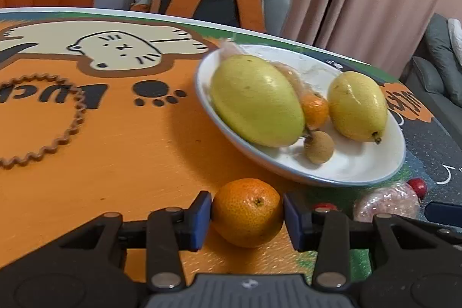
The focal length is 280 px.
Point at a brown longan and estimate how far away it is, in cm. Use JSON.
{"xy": [318, 146], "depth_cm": 22.4}
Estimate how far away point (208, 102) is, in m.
0.205
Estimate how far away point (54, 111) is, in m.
0.203
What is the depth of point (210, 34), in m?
0.416
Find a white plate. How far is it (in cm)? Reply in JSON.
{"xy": [365, 166], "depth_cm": 23.6}
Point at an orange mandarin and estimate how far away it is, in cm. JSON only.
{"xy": [248, 212], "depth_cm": 13.2}
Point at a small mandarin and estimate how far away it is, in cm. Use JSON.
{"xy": [315, 108], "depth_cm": 25.2}
